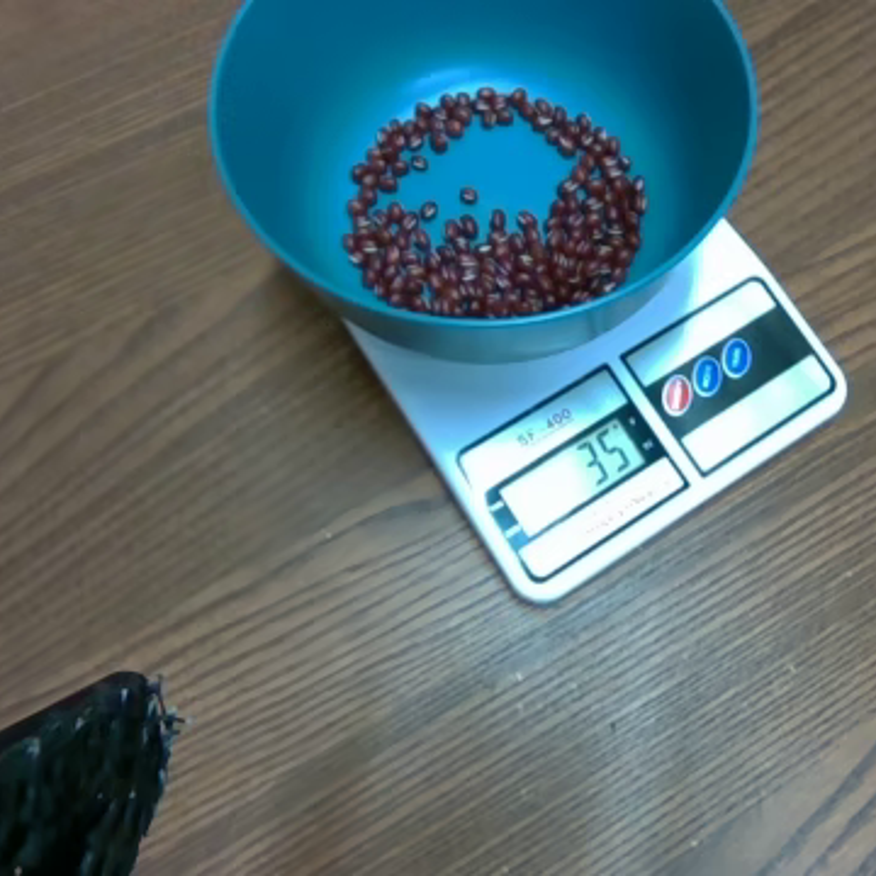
For the arm to point straight at the blue bowl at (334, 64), its up/down shift in the gripper's own frame is 69 millimetres up.
From the hand's current position, the white scale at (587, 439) is to the right.
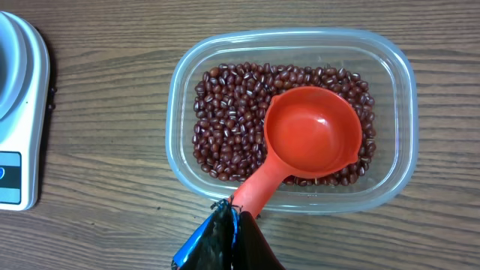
For the arm to point straight at the scoop, its up/down shift in the gripper's own frame is 8 millimetres up.
From the hand's current position, the scale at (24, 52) is to the left.
